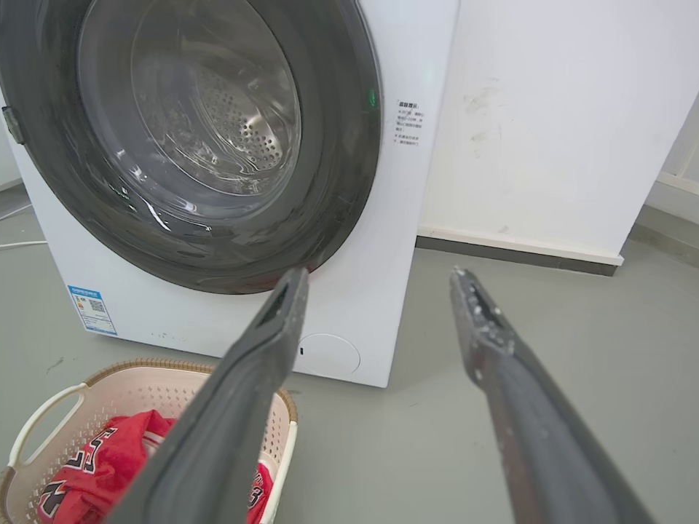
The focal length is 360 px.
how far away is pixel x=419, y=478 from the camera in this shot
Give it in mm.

565 millimeters.

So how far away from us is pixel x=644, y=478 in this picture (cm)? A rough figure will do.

56 centimeters.

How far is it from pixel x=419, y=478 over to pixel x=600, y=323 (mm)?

667 millimeters.

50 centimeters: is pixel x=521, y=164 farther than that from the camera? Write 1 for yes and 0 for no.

1

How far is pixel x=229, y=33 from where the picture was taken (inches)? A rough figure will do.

17 inches.

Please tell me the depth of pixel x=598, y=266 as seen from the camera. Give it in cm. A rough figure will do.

109 centimeters.

